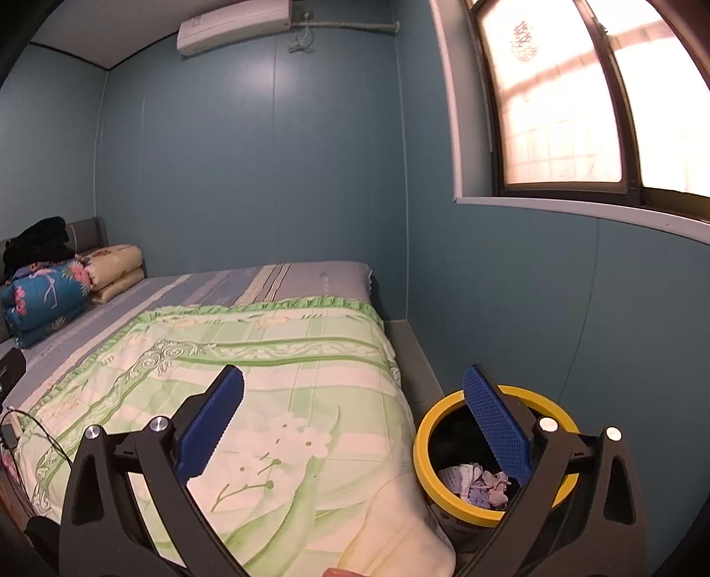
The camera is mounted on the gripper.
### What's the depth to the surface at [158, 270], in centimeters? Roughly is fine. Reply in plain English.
The camera sees the surface at [158, 270] at a depth of 177 cm.

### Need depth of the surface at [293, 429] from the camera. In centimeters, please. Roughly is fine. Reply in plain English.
From the viewpoint of this photo, the surface at [293, 429] is 40 cm away.

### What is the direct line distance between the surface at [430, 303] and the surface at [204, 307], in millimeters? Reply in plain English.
The distance from the surface at [430, 303] to the surface at [204, 307] is 1086 mm.

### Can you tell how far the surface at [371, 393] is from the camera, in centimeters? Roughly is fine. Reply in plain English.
From the viewpoint of this photo, the surface at [371, 393] is 49 cm away.

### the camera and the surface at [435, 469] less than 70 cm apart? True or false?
true

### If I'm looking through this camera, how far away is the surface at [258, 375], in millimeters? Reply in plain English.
Along the camera's viewing axis, the surface at [258, 375] is 562 mm out.

